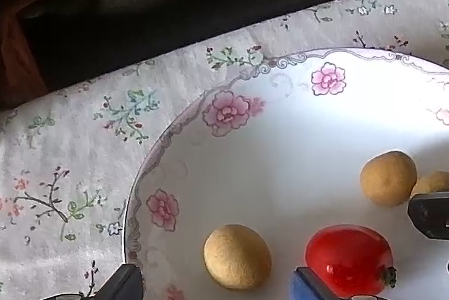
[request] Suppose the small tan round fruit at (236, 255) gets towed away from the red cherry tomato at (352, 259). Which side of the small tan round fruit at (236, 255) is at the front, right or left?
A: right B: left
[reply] B: left
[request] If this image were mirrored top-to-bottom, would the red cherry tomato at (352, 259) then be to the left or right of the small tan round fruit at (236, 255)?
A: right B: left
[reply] A: right
